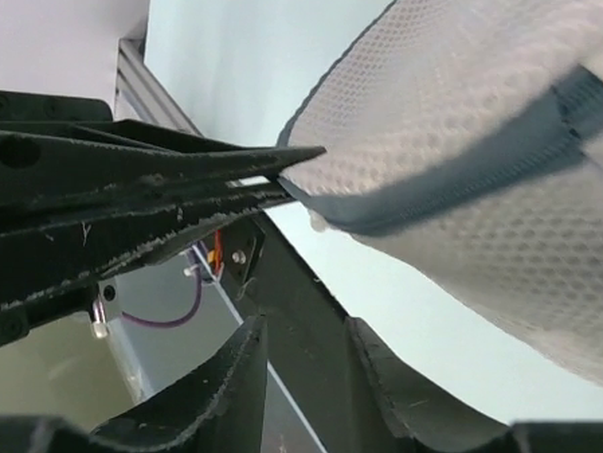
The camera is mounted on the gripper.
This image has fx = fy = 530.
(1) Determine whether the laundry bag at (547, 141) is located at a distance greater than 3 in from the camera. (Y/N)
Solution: Y
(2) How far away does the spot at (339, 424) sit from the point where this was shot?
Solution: 17.3 in
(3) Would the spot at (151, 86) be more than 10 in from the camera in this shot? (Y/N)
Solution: Y
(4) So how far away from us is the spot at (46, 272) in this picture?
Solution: 5.3 in
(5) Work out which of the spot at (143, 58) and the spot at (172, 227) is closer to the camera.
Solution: The spot at (172, 227)
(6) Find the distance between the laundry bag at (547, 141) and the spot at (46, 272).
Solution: 4.8 in
